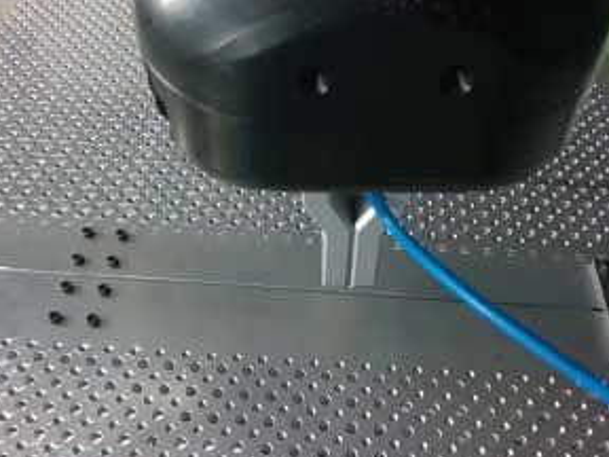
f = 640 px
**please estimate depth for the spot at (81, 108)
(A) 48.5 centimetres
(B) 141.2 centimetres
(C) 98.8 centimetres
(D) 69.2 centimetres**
D

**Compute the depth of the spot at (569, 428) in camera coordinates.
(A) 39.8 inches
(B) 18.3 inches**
B

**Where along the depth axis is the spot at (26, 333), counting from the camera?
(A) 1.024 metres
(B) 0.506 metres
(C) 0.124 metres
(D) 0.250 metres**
B

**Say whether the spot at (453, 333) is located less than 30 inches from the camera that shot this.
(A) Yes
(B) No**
A

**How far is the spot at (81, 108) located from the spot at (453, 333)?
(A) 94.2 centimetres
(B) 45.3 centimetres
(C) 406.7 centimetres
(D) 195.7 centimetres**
B

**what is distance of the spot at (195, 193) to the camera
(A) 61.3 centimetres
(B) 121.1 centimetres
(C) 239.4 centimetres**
A

